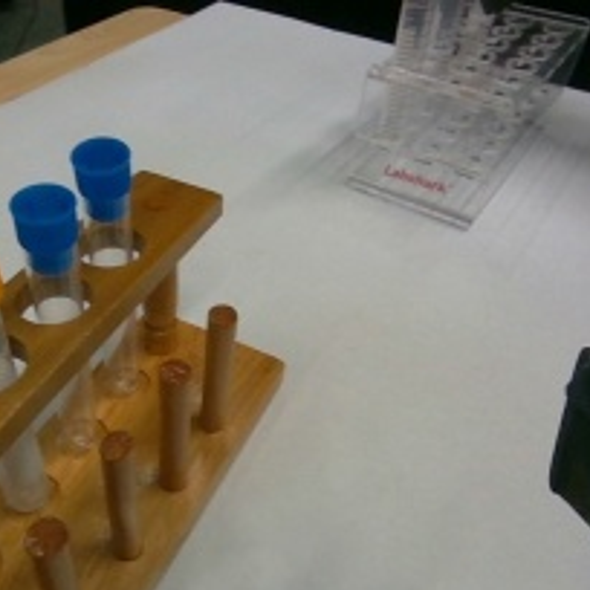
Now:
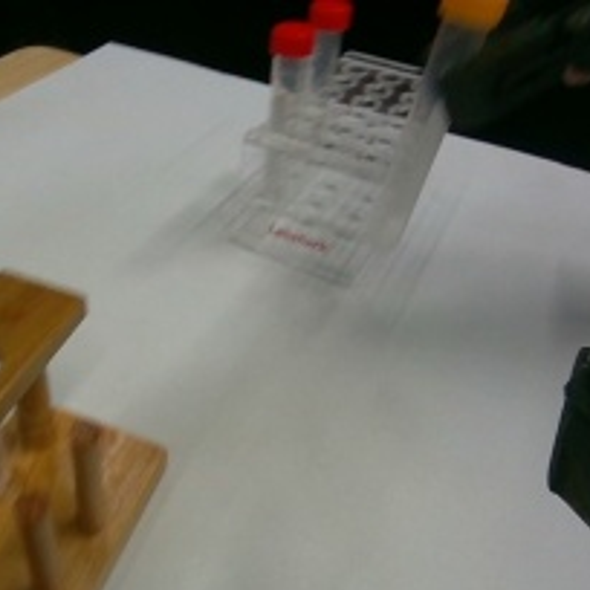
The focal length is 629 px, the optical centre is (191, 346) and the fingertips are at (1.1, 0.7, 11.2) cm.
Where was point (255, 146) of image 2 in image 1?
[380, 81]
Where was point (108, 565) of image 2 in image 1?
[227, 461]
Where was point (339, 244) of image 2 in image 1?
[459, 185]
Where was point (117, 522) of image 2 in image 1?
[236, 423]
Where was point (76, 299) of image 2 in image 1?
[214, 196]
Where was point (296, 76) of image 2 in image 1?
[424, 18]
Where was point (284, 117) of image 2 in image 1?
[411, 54]
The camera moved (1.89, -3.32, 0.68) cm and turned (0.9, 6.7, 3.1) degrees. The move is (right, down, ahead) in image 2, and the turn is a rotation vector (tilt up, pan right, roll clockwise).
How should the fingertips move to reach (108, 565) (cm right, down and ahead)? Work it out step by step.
Same point in image 1: (227, 461)
Lens distortion: small
With the camera's turn undone = (227, 461) rotated by (-0.9, -6.7, -3.1) degrees = (160, 471)
Shift in y = 471 - 565 = -94 px
Pixels from centre = 471 - 346 = 125 px
Depth = (focal length * move down - pixels from centre * move ahead) / shift = (629 * (-3.32) - 125 * 0.68) / (-94) = (-2088.28 - 85) / (-94) = -2173.28 / (-94) = 23.1 cm
Right of the camera = (x - centre x) * depth / focal length = (108 - 191) * 23.1 / 629 = -3.0 cm
Down from the camera = (y - centre y) * depth / focal length = (565 - 346) * 23.1 / 629 = 8.0 cm
Offset = (right, down, depth) - fingertips = (-3.0, 8.0, 23.1) - (1.1, 0.7, 11.2) = (-4.1, 7.3, 11.9) cm
Is that point where the fingertips would close? no
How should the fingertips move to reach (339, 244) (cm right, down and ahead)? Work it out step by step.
Same point in image 1: (459, 185)
Lens distortion: small
With the camera's turn undone = (459, 185) rotated by (-0.9, -6.7, -3.1) degrees = (367, 190)
Shift in y = 190 - 244 = -54 px
Pixels from centre = 190 - 346 = -156 px
Depth = (focal length * move down - pixels from centre * move ahead) / shift = (629 * (-3.32) - (-156) * 0.68) / (-54) = (-2088.28 - (-106.08)) / (-54) = -1982.2 / (-54) = 36.7 cm
Right of the camera = (x - centre x) * depth / focal length = (339 - 191) * 36.7 / 629 = 8.6 cm
Down from the camera = (y - centre y) * depth / focal length = (244 - 346) * 36.7 / 629 = -6.0 cm
Offset = (right, down, depth) - fingertips = (8.6, -6.0, 36.7) - (1.1, 0.7, 11.2) = (7.5, -6.7, 25.5) cm
Is that point where the fingertips would close? no
